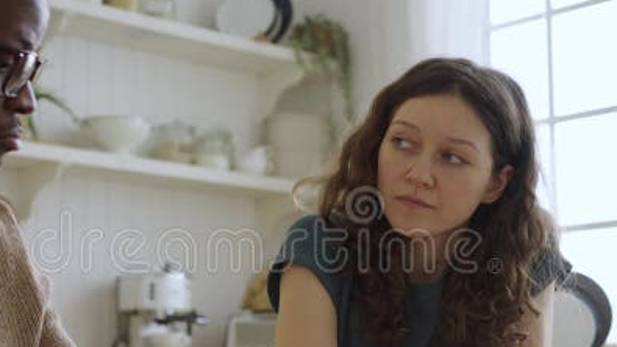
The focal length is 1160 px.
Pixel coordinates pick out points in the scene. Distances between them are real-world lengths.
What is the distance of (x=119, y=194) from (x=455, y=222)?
206cm

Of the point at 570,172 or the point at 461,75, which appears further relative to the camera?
the point at 570,172

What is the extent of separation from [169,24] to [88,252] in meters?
0.74

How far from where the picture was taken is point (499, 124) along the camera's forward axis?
1.80 metres

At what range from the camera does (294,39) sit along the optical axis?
395cm

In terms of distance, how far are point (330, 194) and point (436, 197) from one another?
233mm

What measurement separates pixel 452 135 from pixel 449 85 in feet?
0.31

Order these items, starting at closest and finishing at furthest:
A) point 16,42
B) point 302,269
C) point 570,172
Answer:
point 16,42
point 302,269
point 570,172

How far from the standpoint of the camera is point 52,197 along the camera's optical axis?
3469mm

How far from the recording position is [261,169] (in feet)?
12.4

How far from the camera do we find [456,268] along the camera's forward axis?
5.79ft

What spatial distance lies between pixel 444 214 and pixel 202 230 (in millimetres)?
2182

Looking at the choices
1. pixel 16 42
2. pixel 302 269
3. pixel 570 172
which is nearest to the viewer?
pixel 16 42

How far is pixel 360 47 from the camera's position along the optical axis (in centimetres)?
398

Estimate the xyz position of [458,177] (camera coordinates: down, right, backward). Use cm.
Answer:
(1, 22, -173)

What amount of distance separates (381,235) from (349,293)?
0.10 metres

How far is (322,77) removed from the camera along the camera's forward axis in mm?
4003

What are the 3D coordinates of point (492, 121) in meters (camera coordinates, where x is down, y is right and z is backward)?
(-0.08, 0.28, -1.79)

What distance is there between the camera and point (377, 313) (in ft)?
5.50

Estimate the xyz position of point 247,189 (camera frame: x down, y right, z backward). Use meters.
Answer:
(0.05, -0.20, -3.83)

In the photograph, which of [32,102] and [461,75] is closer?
[32,102]

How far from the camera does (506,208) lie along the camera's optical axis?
185 cm
